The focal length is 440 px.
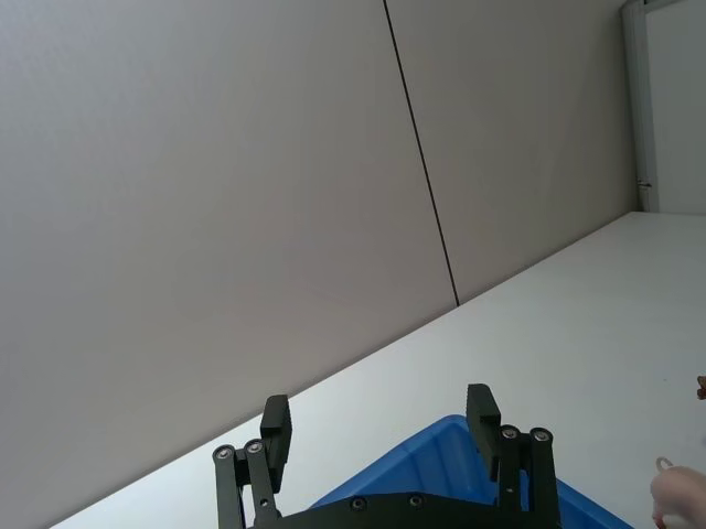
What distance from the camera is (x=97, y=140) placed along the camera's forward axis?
1.354 ft

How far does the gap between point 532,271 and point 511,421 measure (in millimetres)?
331

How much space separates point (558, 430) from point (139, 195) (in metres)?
0.46

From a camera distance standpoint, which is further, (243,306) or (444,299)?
(444,299)

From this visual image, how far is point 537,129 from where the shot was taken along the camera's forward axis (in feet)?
2.15

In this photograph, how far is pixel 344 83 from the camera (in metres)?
0.52

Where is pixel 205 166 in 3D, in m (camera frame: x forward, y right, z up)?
(0.462, -0.159, 0.097)

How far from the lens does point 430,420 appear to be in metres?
0.44

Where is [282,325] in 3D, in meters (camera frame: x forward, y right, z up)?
(0.523, -0.086, -0.082)

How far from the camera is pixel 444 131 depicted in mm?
591

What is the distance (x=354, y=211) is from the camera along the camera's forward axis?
55.0cm

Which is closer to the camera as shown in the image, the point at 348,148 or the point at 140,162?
the point at 140,162

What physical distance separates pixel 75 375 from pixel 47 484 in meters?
0.11

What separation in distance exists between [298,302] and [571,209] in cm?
48.7

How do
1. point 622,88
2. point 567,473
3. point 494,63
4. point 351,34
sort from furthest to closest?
point 622,88 → point 494,63 → point 351,34 → point 567,473

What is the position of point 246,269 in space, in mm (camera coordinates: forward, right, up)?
(495, -123, -13)

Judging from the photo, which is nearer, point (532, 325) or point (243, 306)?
point (243, 306)

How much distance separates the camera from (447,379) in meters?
0.50

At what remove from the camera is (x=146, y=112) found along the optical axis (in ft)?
1.41

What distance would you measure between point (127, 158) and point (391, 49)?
33.5cm

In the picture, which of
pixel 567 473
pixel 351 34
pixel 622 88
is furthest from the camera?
pixel 622 88

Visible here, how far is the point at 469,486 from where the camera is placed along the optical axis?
1.076ft

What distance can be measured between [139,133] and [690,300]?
25.09 inches
